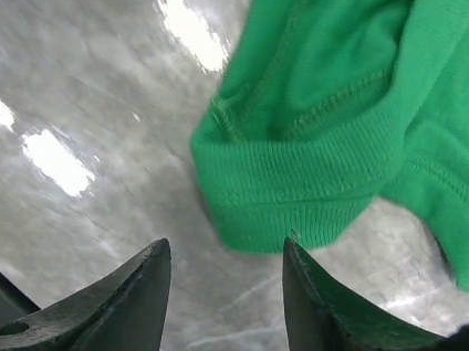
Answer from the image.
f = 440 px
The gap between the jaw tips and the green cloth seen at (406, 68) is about 10.0cm.
